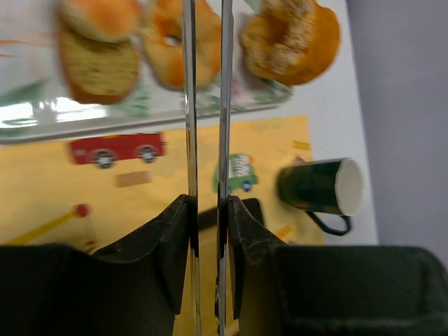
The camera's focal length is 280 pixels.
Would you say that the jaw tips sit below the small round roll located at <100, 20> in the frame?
Yes.
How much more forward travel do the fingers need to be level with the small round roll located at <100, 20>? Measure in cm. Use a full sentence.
The fingertips would come level with the small round roll located at <100, 20> after a forward move of 15.3 cm.
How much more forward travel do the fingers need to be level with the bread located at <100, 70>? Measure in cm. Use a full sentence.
The fingertips would come level with the bread located at <100, 70> after a forward move of 14.9 cm.
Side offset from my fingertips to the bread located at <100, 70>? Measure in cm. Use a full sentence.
Measured sideways from the fingers, the position of the bread located at <100, 70> is 10.5 cm left.
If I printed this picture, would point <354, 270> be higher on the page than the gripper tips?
No.
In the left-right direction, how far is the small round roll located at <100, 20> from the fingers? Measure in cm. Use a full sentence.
The side-to-side move that centers the gripper on the small round roll located at <100, 20> is 9.3 cm left.
